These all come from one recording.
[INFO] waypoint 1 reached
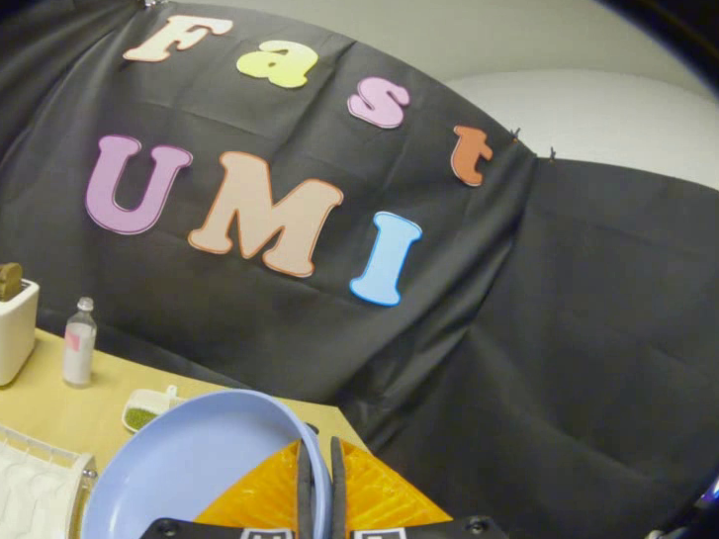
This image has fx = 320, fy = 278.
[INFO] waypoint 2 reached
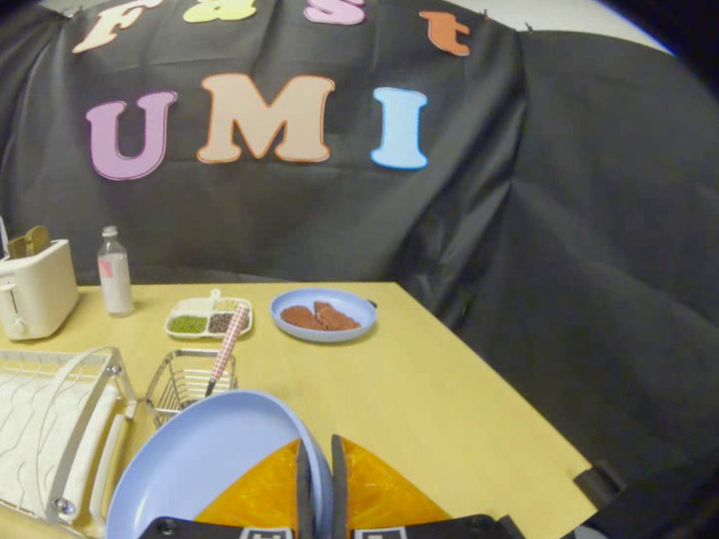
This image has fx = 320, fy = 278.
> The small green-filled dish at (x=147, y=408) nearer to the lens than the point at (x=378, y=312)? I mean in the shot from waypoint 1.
Yes.
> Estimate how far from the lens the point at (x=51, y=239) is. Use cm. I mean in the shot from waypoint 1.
62.0
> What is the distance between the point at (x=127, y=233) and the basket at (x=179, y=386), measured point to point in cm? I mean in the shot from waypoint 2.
67.4
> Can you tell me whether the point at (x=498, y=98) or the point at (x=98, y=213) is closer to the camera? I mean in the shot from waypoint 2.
point at (x=98, y=213)
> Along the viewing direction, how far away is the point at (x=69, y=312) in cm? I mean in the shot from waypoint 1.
65.1
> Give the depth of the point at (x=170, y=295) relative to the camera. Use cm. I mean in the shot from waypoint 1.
77.6
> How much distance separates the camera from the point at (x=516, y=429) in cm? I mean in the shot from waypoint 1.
74.7
